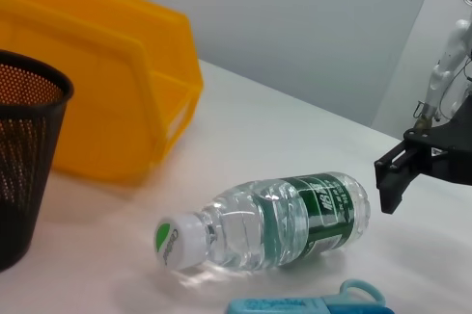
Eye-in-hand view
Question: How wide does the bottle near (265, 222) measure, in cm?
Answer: 5.9 cm.

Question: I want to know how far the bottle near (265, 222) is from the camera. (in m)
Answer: 0.387 m.

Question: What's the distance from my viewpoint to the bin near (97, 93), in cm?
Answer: 41.8 cm.

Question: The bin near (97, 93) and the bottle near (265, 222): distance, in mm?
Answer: 150 mm.

